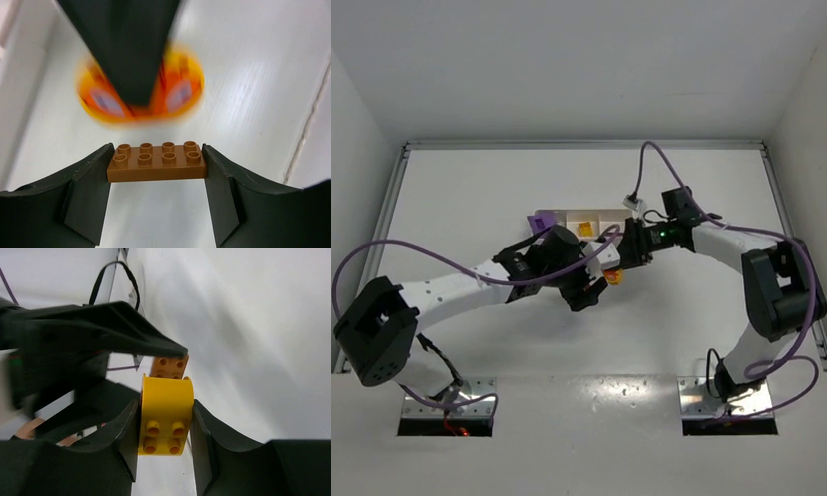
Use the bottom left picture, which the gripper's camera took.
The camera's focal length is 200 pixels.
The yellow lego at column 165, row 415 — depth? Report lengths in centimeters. Around 12.5 centimeters.
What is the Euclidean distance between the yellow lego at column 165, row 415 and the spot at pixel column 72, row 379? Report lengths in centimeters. Around 10.5 centimeters.
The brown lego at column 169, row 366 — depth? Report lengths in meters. Around 0.184 meters.
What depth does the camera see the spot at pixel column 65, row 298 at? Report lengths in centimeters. Around 78.0 centimeters.
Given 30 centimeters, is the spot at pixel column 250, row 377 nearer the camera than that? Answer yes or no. Yes.
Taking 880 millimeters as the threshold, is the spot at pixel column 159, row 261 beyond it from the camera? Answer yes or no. No.
